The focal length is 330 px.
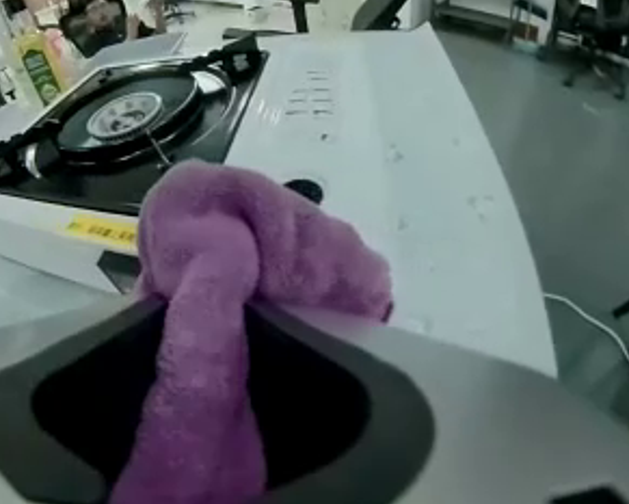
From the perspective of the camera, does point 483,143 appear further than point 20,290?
Yes

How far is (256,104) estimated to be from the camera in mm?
210

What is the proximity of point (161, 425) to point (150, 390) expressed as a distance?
11mm

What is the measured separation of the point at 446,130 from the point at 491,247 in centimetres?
13.5

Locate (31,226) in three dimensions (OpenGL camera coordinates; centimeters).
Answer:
(-16.2, 0.4, -14.7)

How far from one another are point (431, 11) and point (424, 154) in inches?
118.39

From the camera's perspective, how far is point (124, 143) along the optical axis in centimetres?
18.1

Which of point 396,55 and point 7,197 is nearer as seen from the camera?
point 7,197

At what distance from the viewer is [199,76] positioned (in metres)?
0.243

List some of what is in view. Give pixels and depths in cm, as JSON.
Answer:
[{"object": "stove", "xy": [137, 115], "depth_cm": 22.3}, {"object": "cloth", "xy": [210, 340], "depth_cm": 9.2}]

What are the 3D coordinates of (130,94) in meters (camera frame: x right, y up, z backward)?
(-0.164, 0.138, -0.239)

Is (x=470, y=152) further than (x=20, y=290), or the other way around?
(x=470, y=152)

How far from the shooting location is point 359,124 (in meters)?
0.193

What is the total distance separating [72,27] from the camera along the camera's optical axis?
4.241 feet

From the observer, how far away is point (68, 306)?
204 mm

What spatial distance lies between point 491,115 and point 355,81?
5.887 ft

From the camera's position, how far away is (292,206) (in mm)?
113

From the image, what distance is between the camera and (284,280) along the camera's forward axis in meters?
0.111
